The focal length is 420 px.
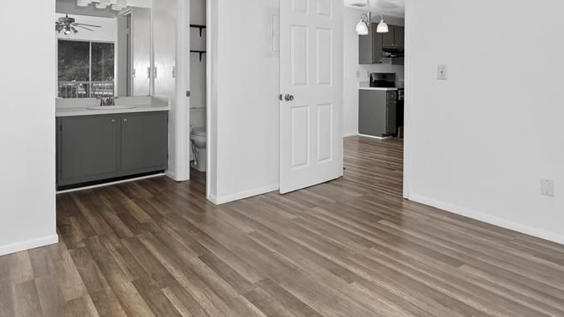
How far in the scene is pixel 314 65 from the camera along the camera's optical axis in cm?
428

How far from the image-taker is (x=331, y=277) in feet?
8.04

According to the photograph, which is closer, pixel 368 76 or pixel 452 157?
pixel 452 157

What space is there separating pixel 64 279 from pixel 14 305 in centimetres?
30

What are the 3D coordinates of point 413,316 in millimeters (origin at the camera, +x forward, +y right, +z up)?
(2049, 622, -743)

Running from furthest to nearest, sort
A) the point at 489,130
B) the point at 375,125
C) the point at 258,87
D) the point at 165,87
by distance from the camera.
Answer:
the point at 375,125, the point at 165,87, the point at 258,87, the point at 489,130

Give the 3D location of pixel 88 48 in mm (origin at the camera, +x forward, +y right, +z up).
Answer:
(4428, -2084, 1196)

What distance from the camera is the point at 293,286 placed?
2341mm

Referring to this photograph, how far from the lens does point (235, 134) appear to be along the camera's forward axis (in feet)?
12.8

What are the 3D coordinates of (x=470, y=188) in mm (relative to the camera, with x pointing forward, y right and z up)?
(3501, 1542, -238)

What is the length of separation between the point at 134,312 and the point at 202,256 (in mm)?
693

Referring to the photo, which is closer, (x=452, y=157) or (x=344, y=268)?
(x=344, y=268)

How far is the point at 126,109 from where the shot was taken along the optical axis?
14.5 feet

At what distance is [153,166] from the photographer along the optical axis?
4705mm

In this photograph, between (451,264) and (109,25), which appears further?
(109,25)

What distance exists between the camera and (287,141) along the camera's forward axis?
4.13 metres

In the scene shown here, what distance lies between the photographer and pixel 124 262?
2.61 metres

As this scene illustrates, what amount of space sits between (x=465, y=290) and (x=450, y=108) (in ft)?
5.76

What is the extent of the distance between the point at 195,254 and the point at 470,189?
2.27 metres

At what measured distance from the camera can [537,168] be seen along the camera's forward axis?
3.07 metres

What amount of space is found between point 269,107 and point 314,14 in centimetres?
107

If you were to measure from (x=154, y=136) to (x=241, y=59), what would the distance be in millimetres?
1490

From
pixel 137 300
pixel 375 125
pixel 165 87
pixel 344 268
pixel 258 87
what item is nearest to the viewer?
pixel 137 300
